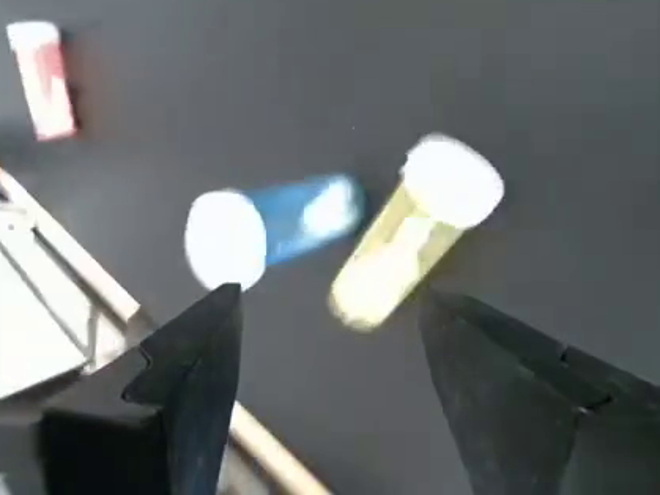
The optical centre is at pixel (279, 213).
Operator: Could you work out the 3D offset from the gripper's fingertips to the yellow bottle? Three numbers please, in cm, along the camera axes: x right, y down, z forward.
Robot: 3.7, -2.5, 3.6
